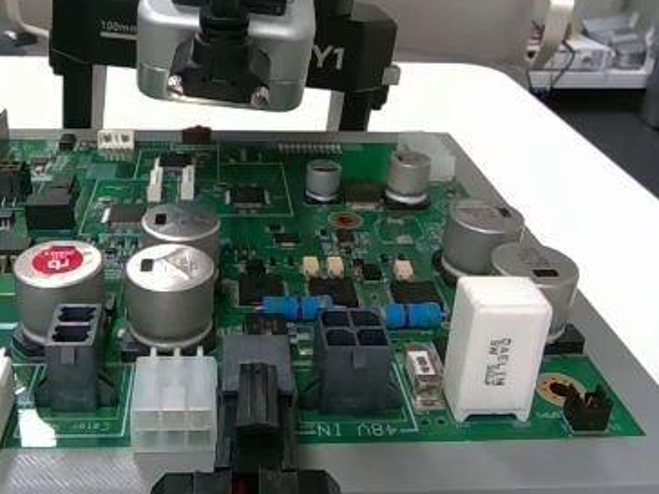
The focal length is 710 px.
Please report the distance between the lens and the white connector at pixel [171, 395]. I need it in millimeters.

115mm

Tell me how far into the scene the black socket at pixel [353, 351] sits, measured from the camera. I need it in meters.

0.118m

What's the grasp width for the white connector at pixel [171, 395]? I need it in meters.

0.014m

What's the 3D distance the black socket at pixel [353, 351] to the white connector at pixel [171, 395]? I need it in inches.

1.2in

